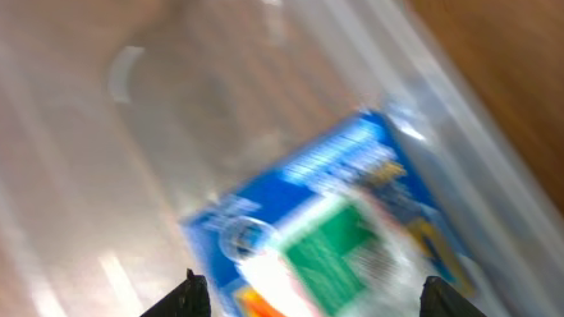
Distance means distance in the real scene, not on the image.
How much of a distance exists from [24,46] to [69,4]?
3.5 cm

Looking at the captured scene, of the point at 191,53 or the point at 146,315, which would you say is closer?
the point at 146,315

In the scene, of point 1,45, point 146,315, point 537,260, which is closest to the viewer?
point 146,315

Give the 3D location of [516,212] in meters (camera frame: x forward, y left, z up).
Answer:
(0.197, -0.117, -0.027)

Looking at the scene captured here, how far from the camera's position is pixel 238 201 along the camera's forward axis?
0.166 m

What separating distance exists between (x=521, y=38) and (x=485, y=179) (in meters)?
0.077

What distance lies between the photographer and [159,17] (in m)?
0.238

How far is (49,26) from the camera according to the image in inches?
9.74

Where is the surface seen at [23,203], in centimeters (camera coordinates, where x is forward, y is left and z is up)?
(23.7, 14.1, -2.5)

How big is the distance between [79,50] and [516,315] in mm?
270

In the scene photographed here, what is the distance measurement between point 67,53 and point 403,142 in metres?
0.194

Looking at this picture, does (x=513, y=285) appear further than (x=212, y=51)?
No

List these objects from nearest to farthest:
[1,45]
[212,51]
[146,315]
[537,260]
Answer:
1. [146,315]
2. [537,260]
3. [212,51]
4. [1,45]

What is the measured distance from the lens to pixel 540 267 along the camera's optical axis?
0.632ft

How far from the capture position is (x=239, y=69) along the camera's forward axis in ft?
0.744

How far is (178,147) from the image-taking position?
0.227 metres

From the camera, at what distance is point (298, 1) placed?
0.226 metres

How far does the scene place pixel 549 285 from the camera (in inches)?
7.52

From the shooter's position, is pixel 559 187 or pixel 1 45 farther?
pixel 1 45

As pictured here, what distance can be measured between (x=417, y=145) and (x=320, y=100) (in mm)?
55

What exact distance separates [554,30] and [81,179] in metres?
0.264

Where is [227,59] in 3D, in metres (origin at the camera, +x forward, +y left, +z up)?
(0.229, 0.029, 0.054)

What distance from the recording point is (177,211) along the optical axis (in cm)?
22.3
